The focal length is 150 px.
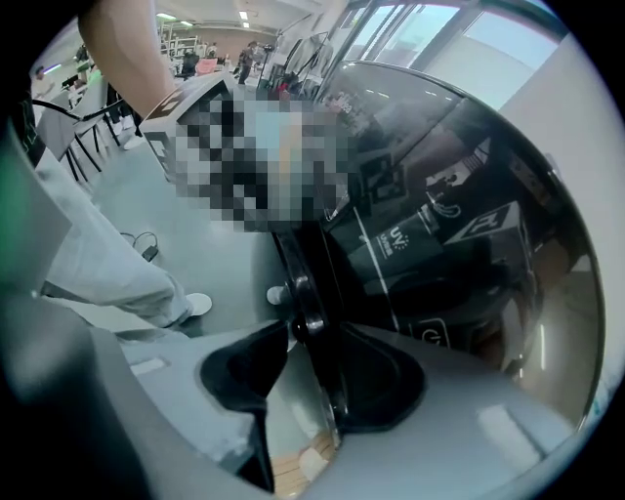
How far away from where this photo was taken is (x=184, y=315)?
0.542 meters

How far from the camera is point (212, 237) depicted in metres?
0.771

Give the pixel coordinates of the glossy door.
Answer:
(449, 244)

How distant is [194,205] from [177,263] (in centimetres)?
39.8

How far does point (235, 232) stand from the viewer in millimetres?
841

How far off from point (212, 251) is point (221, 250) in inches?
1.99

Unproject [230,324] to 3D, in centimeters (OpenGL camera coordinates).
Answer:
(-41.5, -37.5, -63.4)

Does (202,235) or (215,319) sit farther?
(202,235)

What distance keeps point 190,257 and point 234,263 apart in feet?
0.840

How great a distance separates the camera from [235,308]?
0.679 m

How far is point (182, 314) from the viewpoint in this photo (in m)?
0.536

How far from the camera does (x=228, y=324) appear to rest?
0.627 metres

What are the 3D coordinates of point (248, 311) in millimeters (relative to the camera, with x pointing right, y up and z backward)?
(-341, -319, -697)

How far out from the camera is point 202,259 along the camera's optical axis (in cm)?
70.3

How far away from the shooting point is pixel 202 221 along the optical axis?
2.560 feet

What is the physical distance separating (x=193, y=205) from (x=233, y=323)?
0.782 metres
